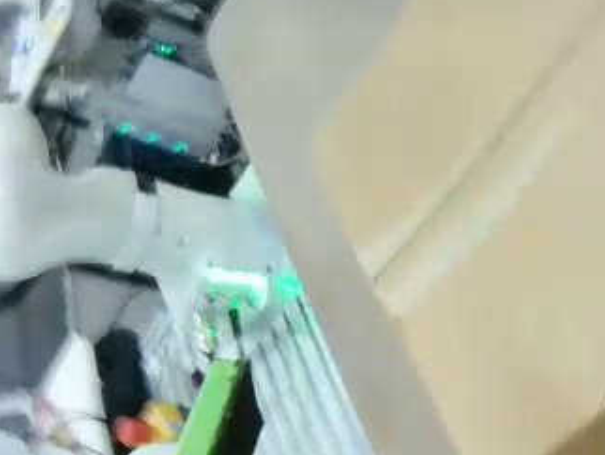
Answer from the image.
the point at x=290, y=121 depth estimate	641 mm
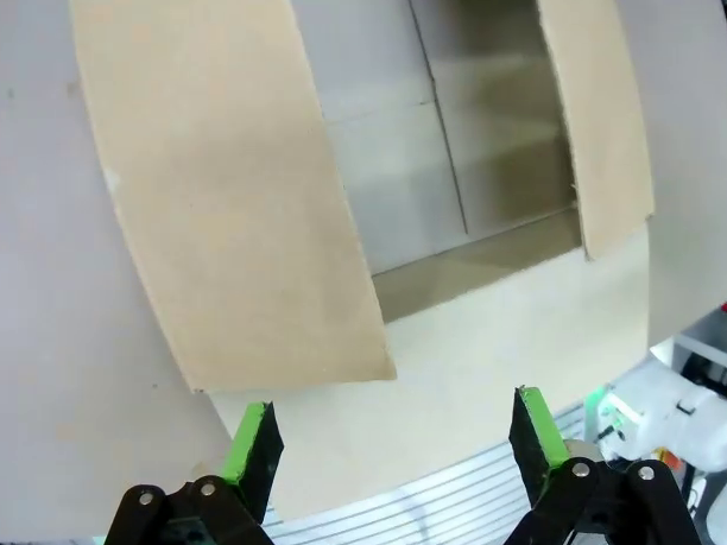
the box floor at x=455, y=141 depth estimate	339 mm
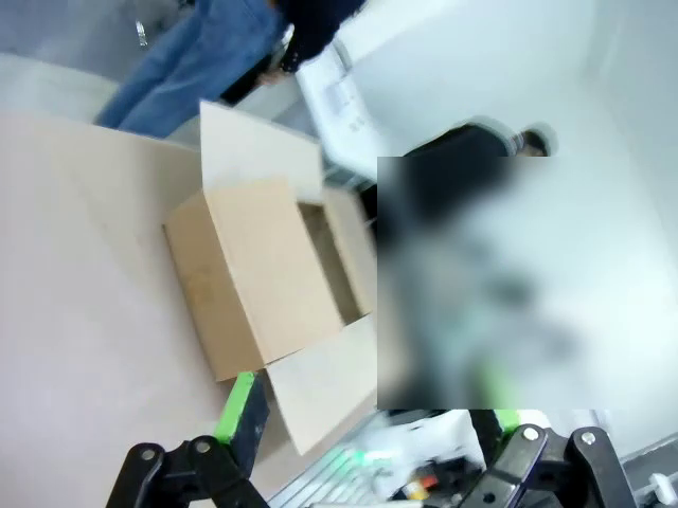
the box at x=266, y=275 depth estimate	522 mm
